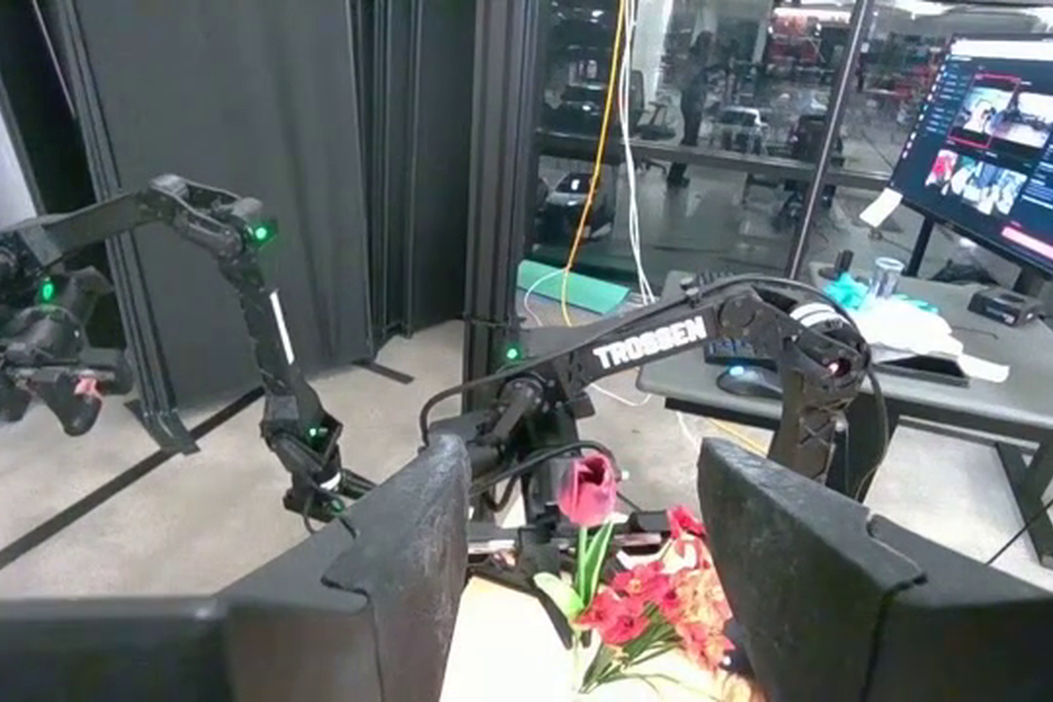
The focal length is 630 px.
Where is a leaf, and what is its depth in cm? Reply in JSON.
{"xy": [550, 584], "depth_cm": 49.4}
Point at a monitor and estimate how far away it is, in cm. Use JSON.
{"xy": [1022, 143], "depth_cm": 97.4}
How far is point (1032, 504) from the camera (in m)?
2.274
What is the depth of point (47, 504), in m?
1.903
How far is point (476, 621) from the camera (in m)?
0.718
